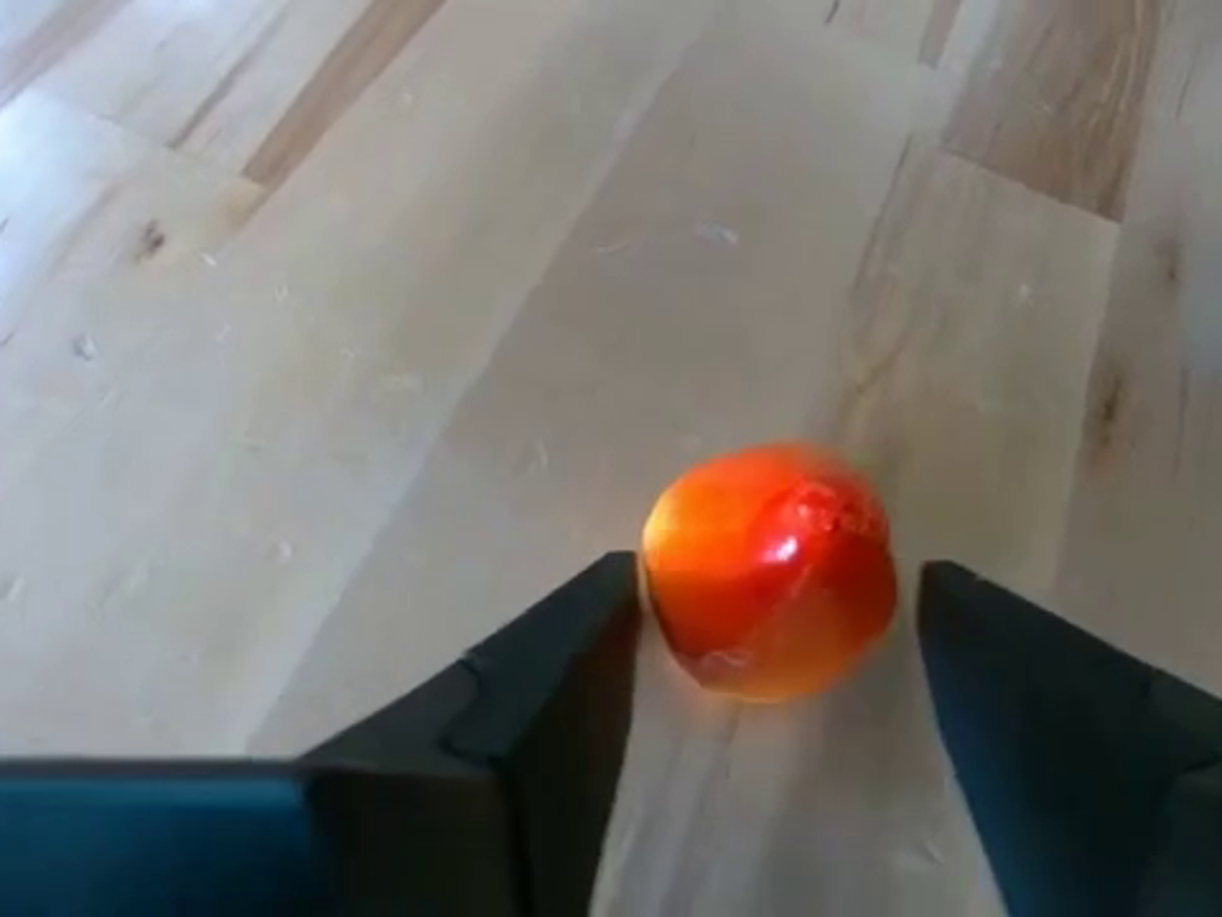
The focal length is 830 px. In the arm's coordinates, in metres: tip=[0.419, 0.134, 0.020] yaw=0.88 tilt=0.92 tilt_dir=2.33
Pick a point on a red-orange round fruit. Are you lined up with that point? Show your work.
Red-orange round fruit: pixel (770, 566)
Spot straight below the gripper: (781, 609)
Error right in the picture ≈ -0.005 m
Error up in the picture ≈ -0.002 m
Picture right, in the arm's axes = (cos(yaw), sin(yaw)) = (cos(0.88), sin(0.88)) = (0.637, 0.771)
Picture up, in the arm's axes = (-sin(yaw), cos(yaw)) = (-0.771, 0.637)
Move = error right × picture right + error up × picture up = -0.005 × (0.637, 0.771) + (-0.002) × (-0.771, 0.637) = (-0.002, -0.005) m
Target = tip + move = (0.419, 0.134) + (-0.002, -0.005) = (0.417, 0.129) m
Length of the move = √((-0.002)² + (-0.005)²) = 0.005 m
Lined up (within 0.02 m)? 0.005 < 0.02, so yes
